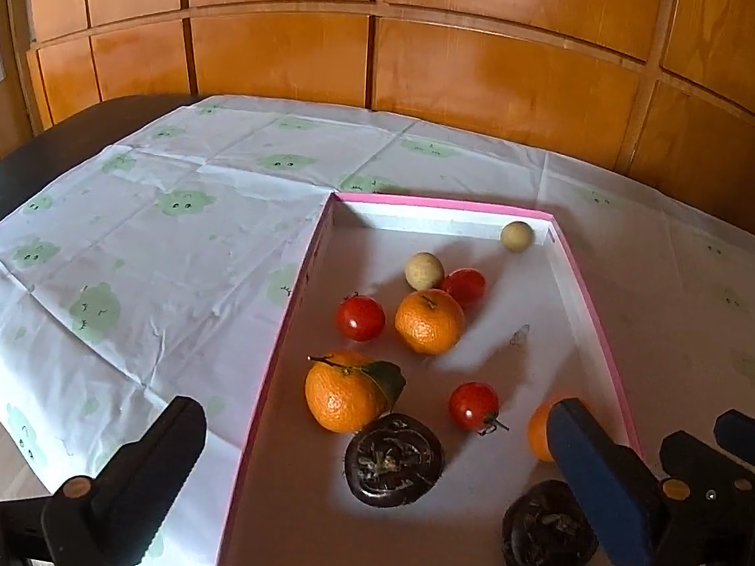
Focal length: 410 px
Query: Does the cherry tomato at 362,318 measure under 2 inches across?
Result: Yes.
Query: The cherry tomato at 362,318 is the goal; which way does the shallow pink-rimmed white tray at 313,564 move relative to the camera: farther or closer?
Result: Farther.
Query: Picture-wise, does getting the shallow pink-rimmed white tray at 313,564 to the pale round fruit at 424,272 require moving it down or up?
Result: Up.
